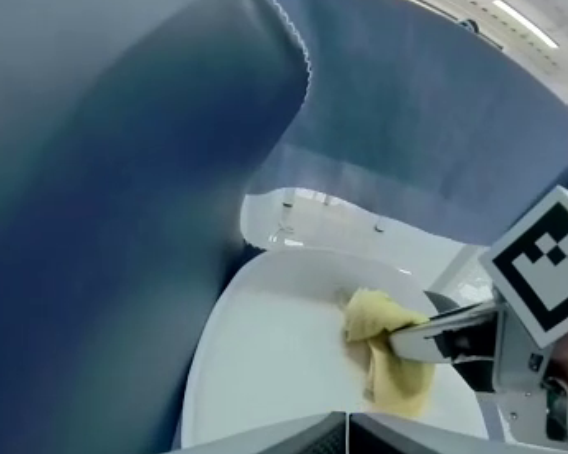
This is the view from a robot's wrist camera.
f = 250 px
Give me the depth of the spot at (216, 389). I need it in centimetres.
Looks like 18.4 cm.
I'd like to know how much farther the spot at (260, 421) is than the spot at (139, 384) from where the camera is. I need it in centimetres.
by 2.9 cm
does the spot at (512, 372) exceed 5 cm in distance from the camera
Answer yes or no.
yes
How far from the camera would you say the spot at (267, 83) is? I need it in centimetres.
The depth is 24.0 cm.
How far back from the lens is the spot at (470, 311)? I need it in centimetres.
13.1 cm from the camera.
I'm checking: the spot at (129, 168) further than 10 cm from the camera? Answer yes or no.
yes
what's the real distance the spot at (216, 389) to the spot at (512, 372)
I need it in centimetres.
Somewhere around 22.2 cm.
